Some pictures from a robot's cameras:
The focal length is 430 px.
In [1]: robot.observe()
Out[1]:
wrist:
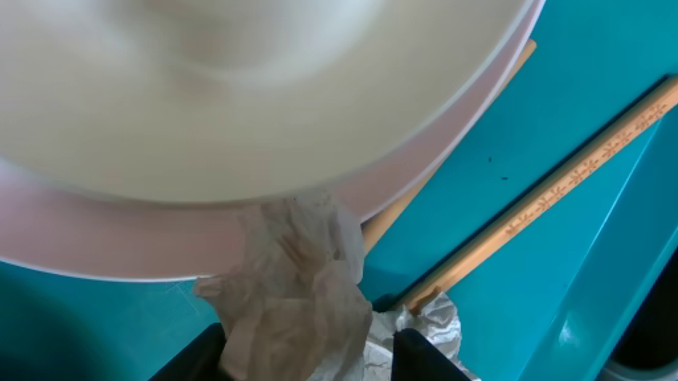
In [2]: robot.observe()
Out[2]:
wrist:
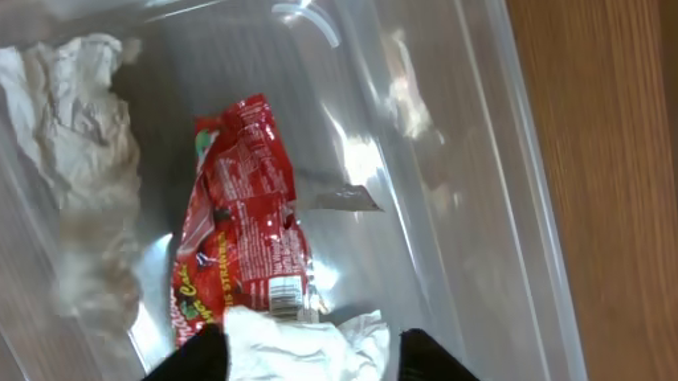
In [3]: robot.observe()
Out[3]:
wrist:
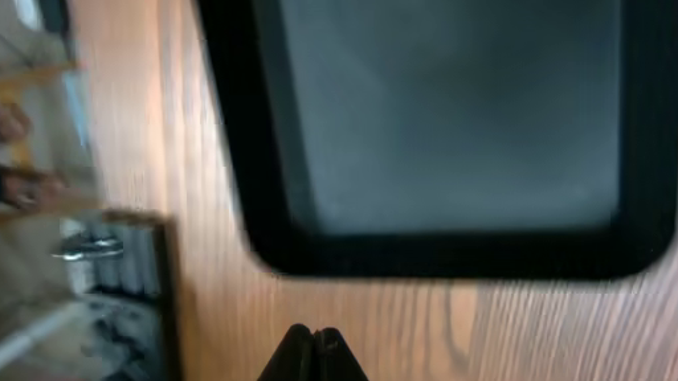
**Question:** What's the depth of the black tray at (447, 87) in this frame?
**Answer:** approx. 21.5 cm

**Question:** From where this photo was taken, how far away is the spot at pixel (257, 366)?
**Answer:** approx. 30.6 cm

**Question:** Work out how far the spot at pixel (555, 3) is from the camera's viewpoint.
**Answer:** approx. 19.2 cm

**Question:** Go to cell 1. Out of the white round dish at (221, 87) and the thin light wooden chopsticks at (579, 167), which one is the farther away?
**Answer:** the thin light wooden chopsticks

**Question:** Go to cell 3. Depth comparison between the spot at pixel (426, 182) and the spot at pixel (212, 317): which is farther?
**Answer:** the spot at pixel (212, 317)

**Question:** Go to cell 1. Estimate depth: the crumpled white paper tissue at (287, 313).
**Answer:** approx. 8.1 cm

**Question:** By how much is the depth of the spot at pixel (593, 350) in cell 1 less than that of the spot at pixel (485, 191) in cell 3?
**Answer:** 6.3 cm

